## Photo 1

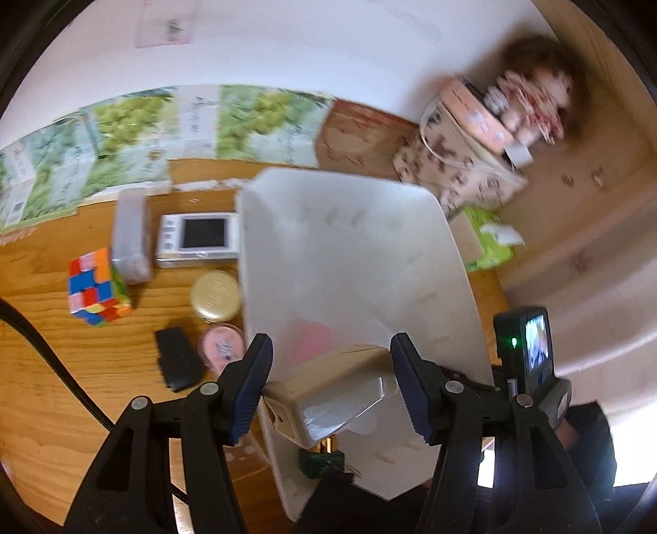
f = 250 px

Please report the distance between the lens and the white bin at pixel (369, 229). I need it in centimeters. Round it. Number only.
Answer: 36
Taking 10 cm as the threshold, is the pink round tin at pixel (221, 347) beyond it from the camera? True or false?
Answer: True
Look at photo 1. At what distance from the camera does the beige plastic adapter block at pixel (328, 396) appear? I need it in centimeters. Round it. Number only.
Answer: 10
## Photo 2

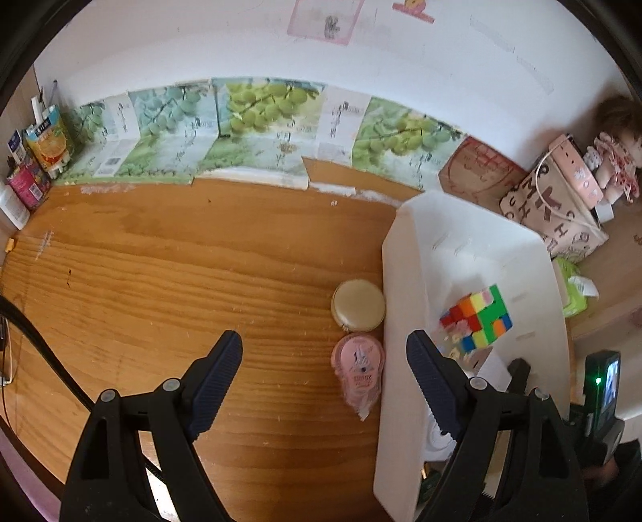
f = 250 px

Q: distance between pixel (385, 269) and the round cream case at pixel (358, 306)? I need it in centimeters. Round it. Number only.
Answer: 6
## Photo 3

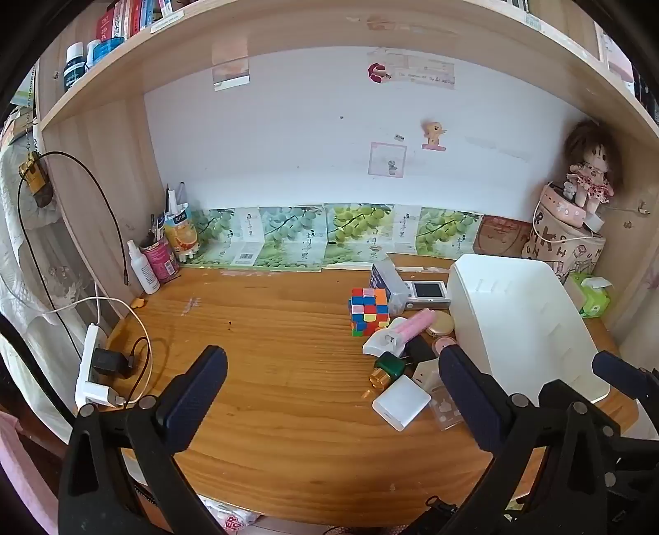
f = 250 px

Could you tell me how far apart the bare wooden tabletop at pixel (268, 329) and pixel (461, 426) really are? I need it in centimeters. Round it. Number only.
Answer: 35
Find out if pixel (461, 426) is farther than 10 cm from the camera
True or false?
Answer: True
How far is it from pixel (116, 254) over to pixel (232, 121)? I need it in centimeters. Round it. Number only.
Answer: 39
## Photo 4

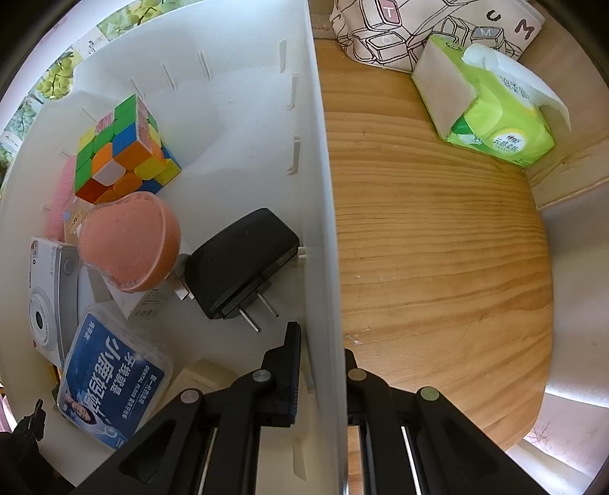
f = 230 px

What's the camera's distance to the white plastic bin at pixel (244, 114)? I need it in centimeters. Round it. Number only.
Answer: 16
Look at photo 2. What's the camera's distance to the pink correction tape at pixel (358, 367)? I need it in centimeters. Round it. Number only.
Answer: 21
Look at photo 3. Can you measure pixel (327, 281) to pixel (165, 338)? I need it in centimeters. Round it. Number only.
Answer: 35
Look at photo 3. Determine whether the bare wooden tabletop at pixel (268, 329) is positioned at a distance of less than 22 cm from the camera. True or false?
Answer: False
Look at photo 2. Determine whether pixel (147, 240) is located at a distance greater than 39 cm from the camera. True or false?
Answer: False
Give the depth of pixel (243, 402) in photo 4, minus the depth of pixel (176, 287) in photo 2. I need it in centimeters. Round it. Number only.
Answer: -16
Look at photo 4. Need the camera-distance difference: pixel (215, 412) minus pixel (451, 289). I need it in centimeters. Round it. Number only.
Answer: -10
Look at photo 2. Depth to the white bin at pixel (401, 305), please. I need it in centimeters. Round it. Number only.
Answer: 21
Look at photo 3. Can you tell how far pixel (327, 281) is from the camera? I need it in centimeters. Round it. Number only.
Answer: 52
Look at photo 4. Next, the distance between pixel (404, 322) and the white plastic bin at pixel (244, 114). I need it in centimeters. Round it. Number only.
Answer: 20
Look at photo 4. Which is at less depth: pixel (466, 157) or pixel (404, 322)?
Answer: pixel (404, 322)
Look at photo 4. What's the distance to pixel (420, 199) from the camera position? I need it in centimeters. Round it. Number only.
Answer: 17
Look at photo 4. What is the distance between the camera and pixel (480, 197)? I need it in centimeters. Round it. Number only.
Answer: 18
